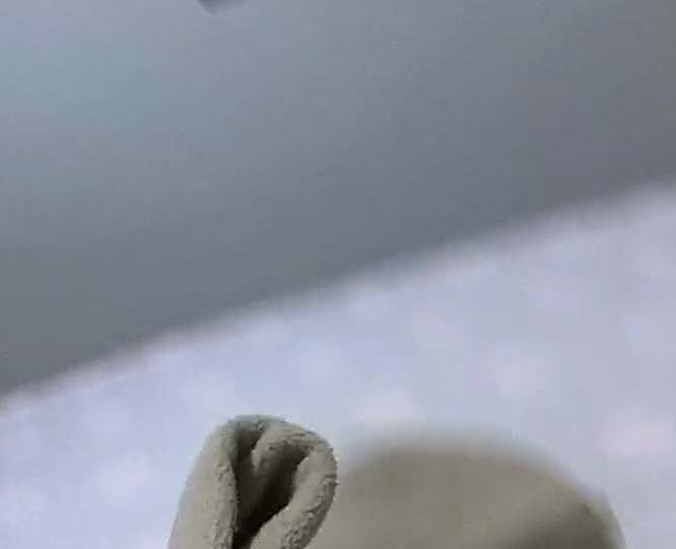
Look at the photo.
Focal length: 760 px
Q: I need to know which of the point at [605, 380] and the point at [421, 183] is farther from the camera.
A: the point at [421, 183]
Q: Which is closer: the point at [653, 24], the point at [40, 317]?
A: the point at [653, 24]
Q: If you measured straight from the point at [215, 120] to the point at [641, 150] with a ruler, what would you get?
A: roughly 3.4ft
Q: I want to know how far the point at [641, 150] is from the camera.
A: roughly 5.8ft
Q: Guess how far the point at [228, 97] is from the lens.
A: roughly 5.8ft
